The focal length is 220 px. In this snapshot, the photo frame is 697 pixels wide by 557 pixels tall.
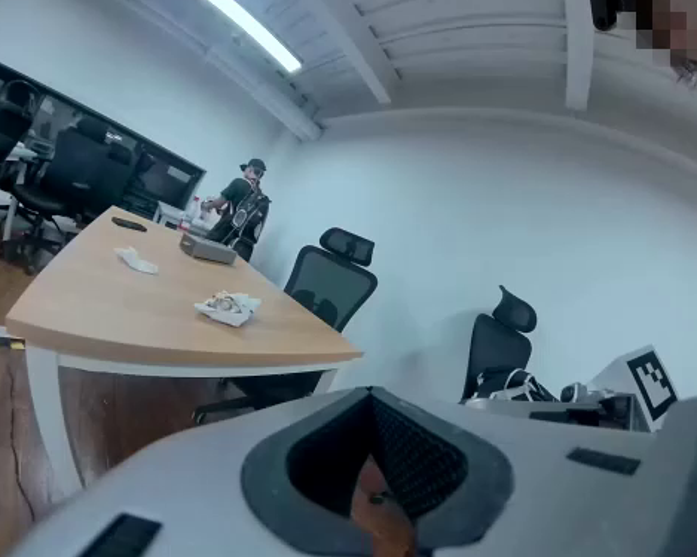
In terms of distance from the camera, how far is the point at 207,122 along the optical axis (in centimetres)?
227.7

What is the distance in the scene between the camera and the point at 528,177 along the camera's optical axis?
1195mm

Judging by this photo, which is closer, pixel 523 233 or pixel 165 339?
pixel 165 339

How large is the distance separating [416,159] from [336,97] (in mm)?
1795

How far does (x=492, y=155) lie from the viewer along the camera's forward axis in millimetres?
1369

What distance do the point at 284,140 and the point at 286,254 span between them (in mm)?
1889

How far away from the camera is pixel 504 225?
4.084 feet

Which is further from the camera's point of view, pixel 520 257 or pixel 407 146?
pixel 407 146

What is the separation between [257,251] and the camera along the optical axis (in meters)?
2.71

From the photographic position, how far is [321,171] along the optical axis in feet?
7.97

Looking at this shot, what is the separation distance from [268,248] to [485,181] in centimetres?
230.1

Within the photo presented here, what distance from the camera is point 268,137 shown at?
2895 millimetres

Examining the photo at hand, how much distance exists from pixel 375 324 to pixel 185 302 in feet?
4.28

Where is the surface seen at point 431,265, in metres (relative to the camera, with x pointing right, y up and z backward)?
(0.569, 0.093, -1.472)

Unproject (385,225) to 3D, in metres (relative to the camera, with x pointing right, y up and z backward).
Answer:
(0.297, 0.433, -1.762)

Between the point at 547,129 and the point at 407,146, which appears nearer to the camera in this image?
the point at 547,129

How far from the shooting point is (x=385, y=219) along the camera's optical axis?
177.5 centimetres

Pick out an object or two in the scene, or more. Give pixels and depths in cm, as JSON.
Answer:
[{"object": "pack", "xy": [231, 305], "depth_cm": 47.4}]
